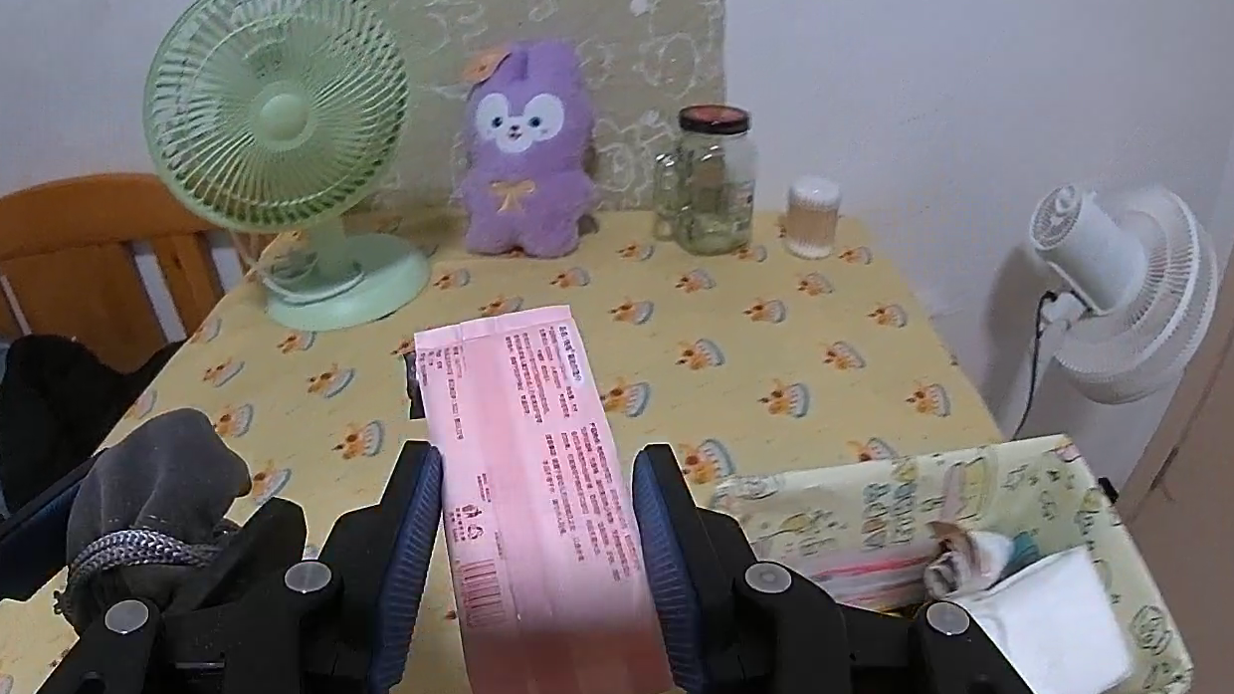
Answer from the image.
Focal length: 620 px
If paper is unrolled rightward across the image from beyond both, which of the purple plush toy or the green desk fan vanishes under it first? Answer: the green desk fan
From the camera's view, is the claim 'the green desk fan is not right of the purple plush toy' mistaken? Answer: no
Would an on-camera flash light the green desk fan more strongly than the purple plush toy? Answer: yes
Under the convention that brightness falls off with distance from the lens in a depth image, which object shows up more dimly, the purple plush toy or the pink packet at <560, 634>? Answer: the purple plush toy
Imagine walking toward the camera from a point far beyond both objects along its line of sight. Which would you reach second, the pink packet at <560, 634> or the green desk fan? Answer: the pink packet
